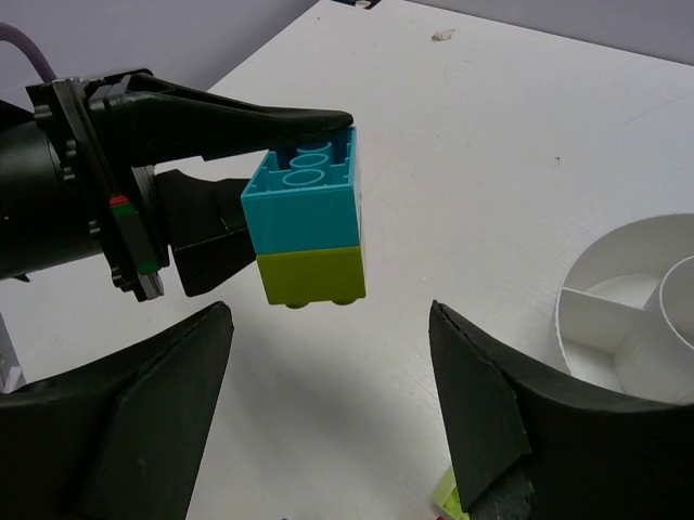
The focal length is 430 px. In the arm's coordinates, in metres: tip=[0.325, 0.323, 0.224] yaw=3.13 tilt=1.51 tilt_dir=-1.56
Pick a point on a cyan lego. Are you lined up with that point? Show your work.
Cyan lego: at (299, 199)
Where the gripper would land, going straight down: (329, 313)
Gap right in the picture: about 0.006 m (measured in the arm's xy plane; from this camera angle, the point appears left of the landing spot)
Gap up in the picture: about 0.010 m
Picture right, in the arm's axes = (cos(yaw), sin(yaw)) = (cos(3.13), sin(3.13)) = (-1.000, 0.012)
Picture up, in the arm's axes = (-sin(yaw), cos(yaw)) = (-0.012, -1.000)
Move = gap right * picture right + gap up * picture up = 0.006 * (-1.000, 0.012) + 0.010 * (-0.012, -1.000) = (-0.006, -0.010) m
Goal = tip + move = (0.325, 0.323) + (-0.006, -0.010) = (0.319, 0.313) m
Length of the move = sqrt((-0.006)^2 + (-0.010)^2) = 0.012 m
Lined up (within 0.02 m)? 0.012 < 0.02, so yes
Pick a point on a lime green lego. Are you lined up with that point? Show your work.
Lime green lego: at (299, 278)
Where the gripper would land, going straight down: (329, 313)
Gap right in the picture: about -0.001 m
Gap up in the picture: about -0.001 m
Picture right, in the arm's axes = (cos(yaw), sin(yaw)) = (cos(3.13), sin(3.13)) = (-1.000, 0.012)
Picture up, in the arm's axes = (-sin(yaw), cos(yaw)) = (-0.012, -1.000)
Move = gap right * picture right + gap up * picture up = -0.001 * (-1.000, 0.012) + (-0.001) * (-0.012, -1.000) = (0.001, 0.001) m
Goal = tip + move = (0.325, 0.323) + (0.001, 0.001) = (0.326, 0.324) m
Length of the move = sqrt(0.001^2 + 0.001^2) = 0.001 m
Lined up (within 0.02 m)? 0.001 < 0.02, so yes
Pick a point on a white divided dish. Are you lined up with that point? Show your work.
White divided dish: at (622, 327)
Where the gripper would land, going straight down: (329, 313)
Gap right in the picture: about 0.135 m
Gap up in the picture: about 0.041 m (measured in the arm's xy plane; from this camera angle, the point appears below the landing spot)
Picture right, in the arm's axes = (cos(yaw), sin(yaw)) = (cos(3.13), sin(3.13)) = (-1.000, 0.012)
Picture up, in the arm's axes = (-sin(yaw), cos(yaw)) = (-0.012, -1.000)
Move = gap right * picture right + gap up * picture up = 0.135 * (-1.000, 0.012) + 0.041 * (-0.012, -1.000) = (-0.135, -0.039) m
Goal = tip + move = (0.325, 0.323) + (-0.135, -0.039) = (0.190, 0.284) m
Length of the move = sqrt((-0.135)^2 + (-0.039)^2) = 0.141 m
Lined up (within 0.02 m)? 0.141 >= 0.02, so no
